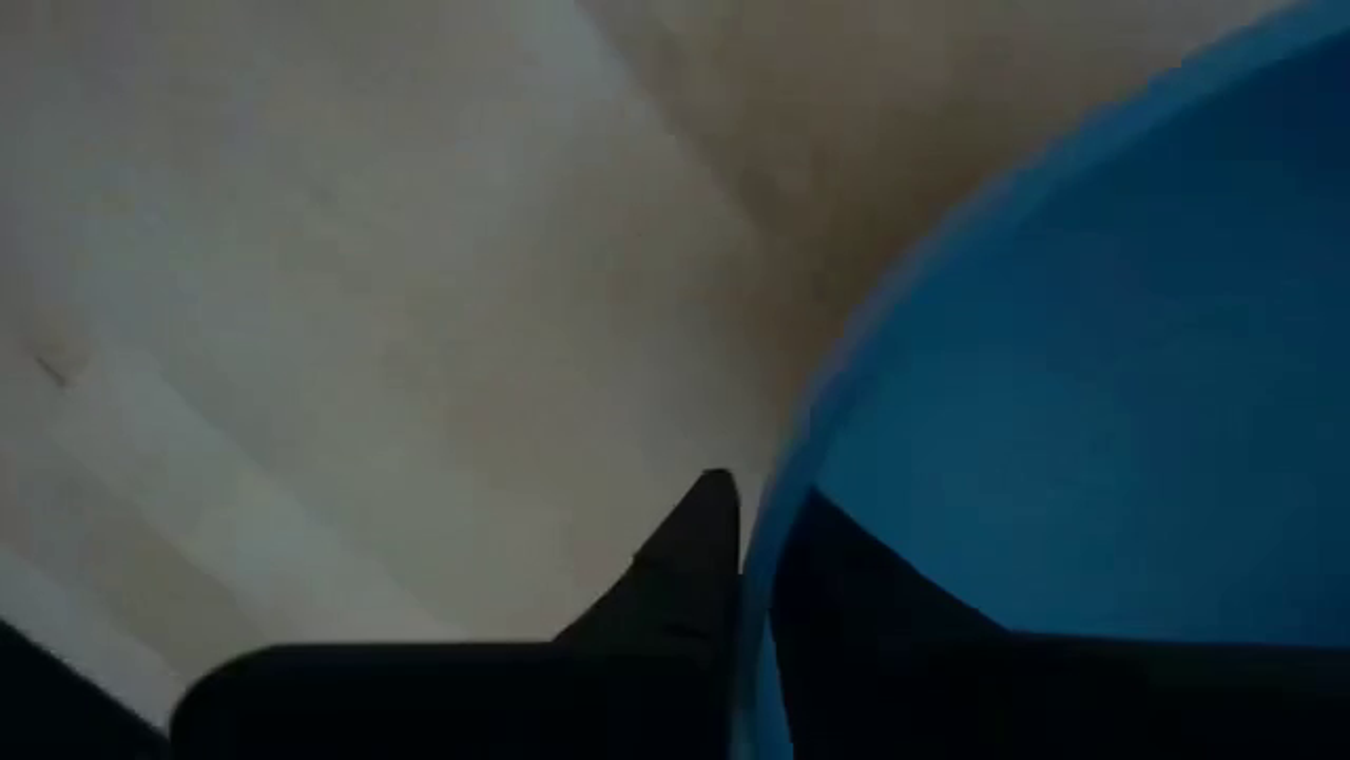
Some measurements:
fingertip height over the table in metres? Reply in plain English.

I'd estimate 0.03 m.

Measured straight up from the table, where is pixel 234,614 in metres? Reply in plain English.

It's 0.00 m up.

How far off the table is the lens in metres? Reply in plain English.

The camera is at 0.13 m.

